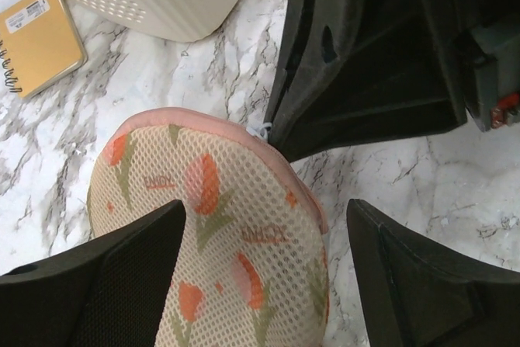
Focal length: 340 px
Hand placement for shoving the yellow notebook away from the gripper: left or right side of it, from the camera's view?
right
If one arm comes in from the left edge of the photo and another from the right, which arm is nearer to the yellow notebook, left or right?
left
